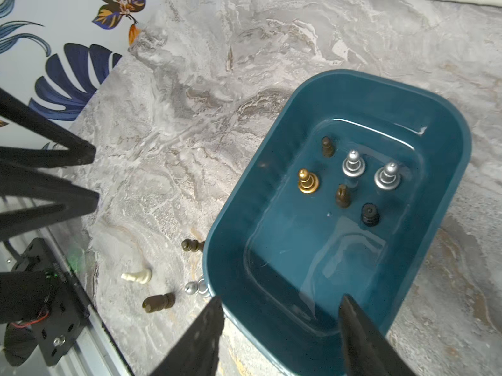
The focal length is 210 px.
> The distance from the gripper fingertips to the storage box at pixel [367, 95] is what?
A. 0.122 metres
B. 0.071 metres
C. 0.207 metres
C.
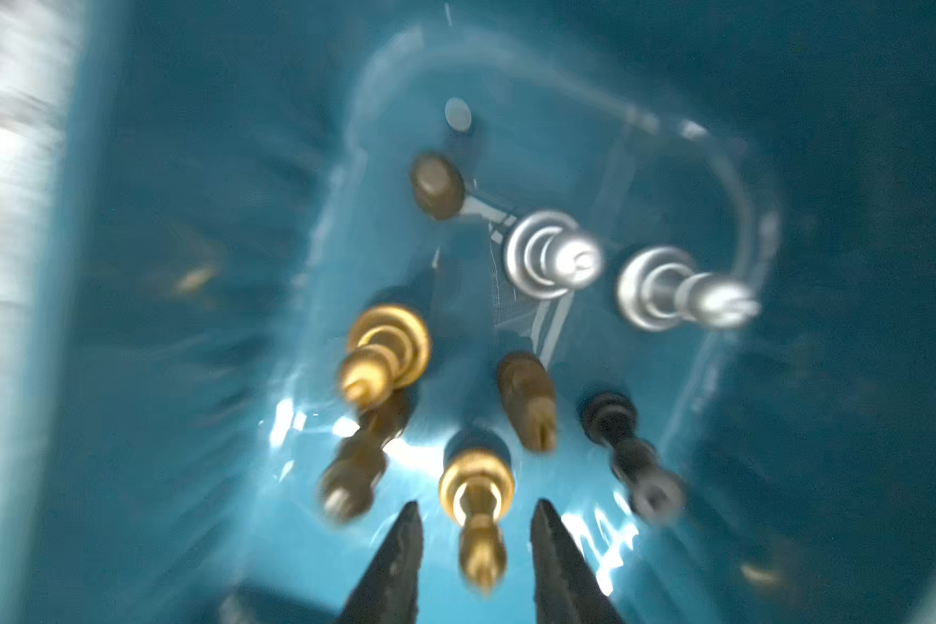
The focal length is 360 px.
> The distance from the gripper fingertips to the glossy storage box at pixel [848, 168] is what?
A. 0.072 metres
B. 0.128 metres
B.
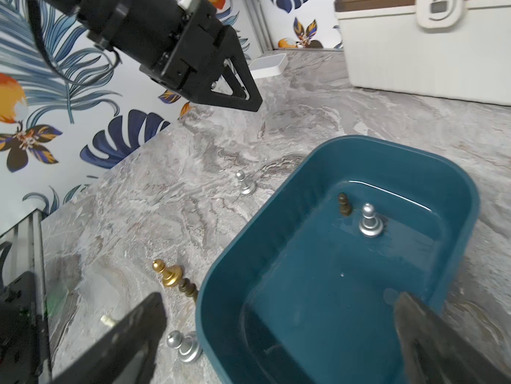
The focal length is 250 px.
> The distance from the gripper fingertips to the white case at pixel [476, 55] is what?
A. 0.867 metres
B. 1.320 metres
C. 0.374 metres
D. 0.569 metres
C.
